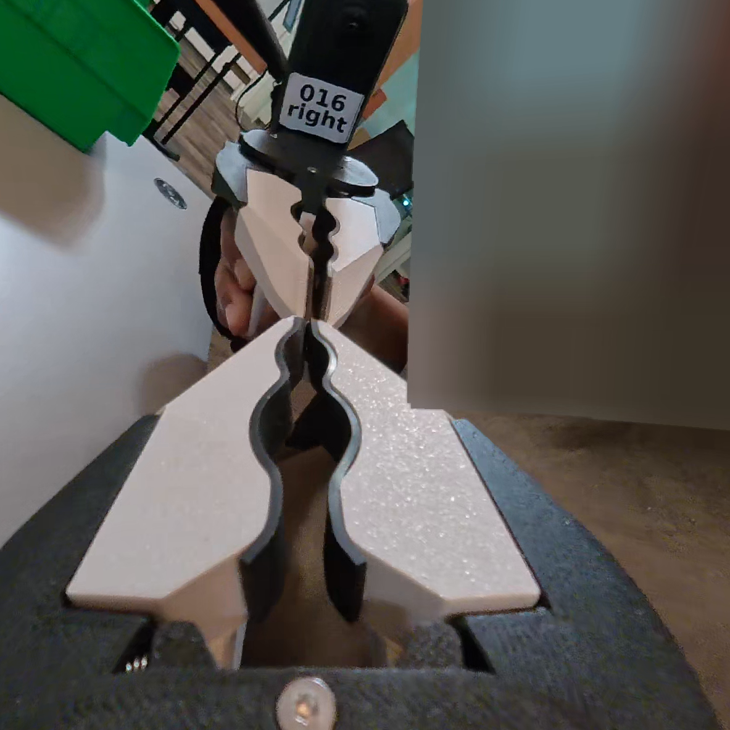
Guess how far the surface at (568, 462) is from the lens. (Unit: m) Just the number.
0.204
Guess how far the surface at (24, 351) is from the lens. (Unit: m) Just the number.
0.188
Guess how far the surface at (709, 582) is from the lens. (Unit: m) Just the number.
0.150
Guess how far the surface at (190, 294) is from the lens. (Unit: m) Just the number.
0.339
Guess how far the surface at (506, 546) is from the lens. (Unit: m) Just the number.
0.074
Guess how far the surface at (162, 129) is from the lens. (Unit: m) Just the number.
2.978
